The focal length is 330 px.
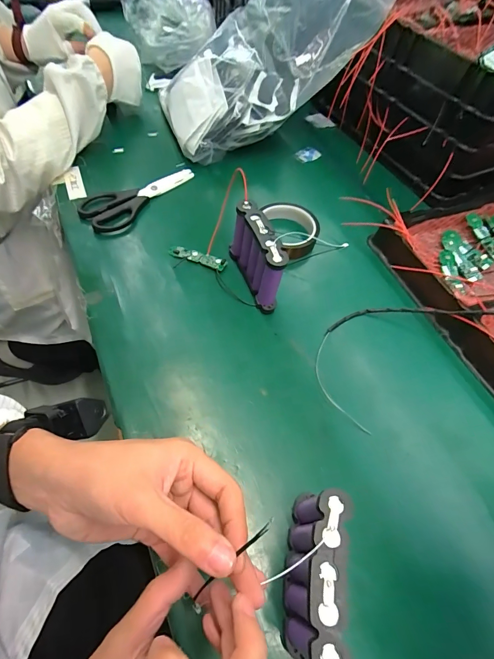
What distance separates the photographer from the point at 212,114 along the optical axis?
21.85 inches

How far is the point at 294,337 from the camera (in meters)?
0.417

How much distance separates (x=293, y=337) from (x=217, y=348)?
97mm

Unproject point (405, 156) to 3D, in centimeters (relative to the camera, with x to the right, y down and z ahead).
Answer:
(23.6, -25.5, 57.9)

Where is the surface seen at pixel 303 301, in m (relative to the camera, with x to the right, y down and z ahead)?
(0.072, -0.031, 0.471)

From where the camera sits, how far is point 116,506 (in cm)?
17.3

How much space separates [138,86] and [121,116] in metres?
0.057

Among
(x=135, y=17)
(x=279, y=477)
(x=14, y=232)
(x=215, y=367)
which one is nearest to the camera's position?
(x=279, y=477)

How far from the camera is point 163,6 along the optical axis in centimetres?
81.2

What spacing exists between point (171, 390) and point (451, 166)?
0.516 m

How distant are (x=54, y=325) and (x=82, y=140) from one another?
15.21 inches

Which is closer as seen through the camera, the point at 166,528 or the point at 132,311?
the point at 166,528

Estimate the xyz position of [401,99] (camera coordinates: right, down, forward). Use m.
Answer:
(0.228, -0.340, 0.585)

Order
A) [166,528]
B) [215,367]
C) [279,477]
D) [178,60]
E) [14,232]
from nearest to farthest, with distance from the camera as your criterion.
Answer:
[166,528] → [279,477] → [215,367] → [14,232] → [178,60]

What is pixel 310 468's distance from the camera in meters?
0.321

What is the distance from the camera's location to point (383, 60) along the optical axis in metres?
0.567

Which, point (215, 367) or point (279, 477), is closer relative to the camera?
point (279, 477)

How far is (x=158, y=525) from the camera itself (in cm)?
17.0

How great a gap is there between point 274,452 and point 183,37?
33.20 inches

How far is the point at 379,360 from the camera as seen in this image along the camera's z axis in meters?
0.412

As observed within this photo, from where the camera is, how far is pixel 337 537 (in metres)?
0.223

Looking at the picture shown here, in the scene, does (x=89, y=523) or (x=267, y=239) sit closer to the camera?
(x=89, y=523)

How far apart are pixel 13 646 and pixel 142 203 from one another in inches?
21.70
